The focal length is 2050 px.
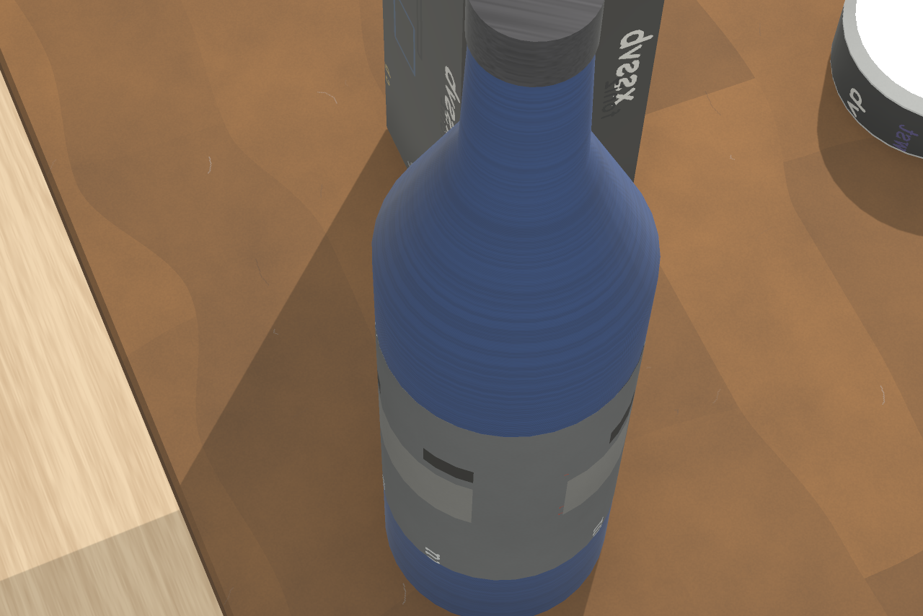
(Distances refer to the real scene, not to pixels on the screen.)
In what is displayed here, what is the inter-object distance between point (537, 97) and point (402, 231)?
0.267ft

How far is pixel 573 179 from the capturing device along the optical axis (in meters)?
0.488

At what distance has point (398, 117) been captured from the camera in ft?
2.462

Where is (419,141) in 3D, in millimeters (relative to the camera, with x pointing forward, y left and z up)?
(731, 15, 59)

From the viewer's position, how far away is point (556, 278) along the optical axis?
1.654 ft

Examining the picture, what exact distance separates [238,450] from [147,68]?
0.166 m

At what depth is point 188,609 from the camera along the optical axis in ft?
4.476

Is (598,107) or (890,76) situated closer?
(598,107)

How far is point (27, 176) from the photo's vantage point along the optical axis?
59.81 inches

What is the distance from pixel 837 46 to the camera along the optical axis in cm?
77.6

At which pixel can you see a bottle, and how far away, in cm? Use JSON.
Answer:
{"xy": [510, 322], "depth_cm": 51.1}

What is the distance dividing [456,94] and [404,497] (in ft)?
0.424

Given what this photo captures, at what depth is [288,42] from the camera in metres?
0.796

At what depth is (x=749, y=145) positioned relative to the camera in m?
0.777

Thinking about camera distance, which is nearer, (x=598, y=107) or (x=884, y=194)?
(x=598, y=107)

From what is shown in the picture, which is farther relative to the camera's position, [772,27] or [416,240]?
[772,27]

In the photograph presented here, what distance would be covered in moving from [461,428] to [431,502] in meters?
0.064

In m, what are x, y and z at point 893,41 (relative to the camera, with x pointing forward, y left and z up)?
(0.757, -0.159, 0.098)
